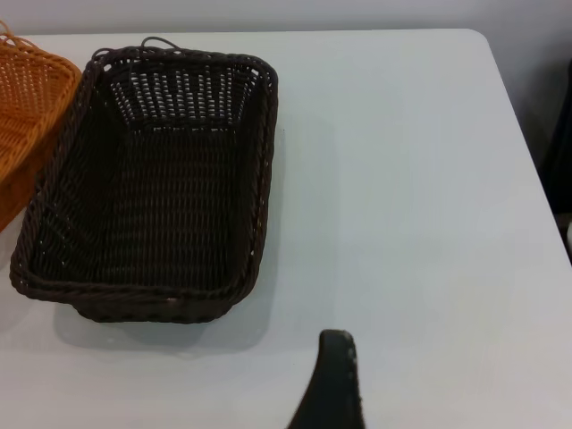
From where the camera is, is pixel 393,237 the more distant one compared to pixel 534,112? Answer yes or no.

no

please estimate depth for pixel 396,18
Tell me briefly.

The camera is 774 millimeters from pixel 396,18.

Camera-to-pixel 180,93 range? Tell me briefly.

Somewhere near 630 millimeters.

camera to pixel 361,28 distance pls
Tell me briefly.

Pixel 361,28 sits about 782 millimeters away.

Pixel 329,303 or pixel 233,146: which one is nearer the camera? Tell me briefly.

It looks like pixel 329,303 is nearer.

